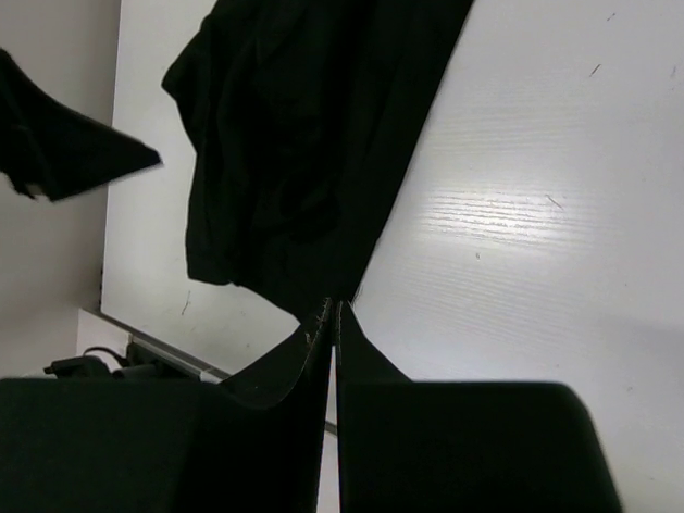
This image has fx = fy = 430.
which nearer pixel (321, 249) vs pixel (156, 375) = pixel (321, 249)
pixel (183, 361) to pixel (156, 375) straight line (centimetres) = 5.1
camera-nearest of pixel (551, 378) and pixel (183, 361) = pixel (551, 378)
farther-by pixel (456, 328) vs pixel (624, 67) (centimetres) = 7.8
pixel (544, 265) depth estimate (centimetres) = 32.2
